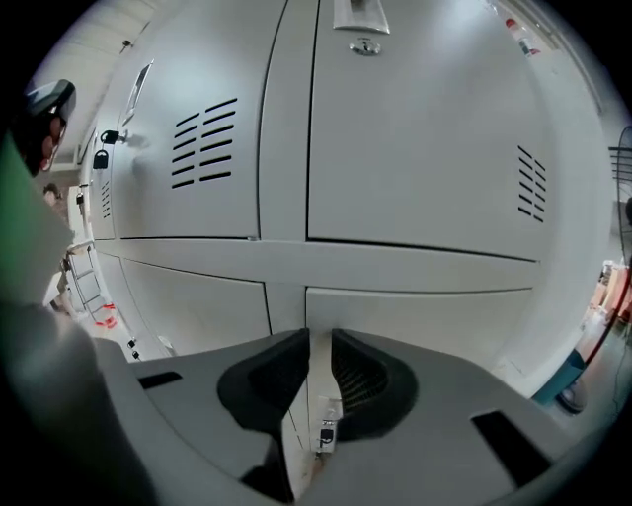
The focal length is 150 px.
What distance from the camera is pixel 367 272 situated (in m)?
0.106

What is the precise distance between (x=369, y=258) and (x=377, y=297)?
31 mm

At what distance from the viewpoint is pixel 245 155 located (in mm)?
78

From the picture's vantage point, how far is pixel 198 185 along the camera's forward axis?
0.284 ft

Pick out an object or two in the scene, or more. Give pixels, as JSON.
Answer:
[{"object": "small fitting", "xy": [325, 436]}]

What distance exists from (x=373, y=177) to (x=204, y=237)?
12.7cm

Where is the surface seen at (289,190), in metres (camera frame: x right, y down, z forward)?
(-0.017, -0.039, 0.083)

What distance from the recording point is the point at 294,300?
0.380 ft

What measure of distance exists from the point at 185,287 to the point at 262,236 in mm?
107

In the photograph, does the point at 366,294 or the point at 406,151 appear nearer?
the point at 406,151

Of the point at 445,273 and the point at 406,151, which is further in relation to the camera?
the point at 445,273

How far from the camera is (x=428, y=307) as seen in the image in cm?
10.6

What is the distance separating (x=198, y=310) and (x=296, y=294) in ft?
0.357

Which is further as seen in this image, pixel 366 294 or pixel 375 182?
pixel 366 294

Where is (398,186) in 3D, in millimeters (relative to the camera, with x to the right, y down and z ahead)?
(46, -41, 76)

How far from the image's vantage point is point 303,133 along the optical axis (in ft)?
0.237

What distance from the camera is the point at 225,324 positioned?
0.402 feet

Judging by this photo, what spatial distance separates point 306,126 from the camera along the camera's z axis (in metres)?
0.071
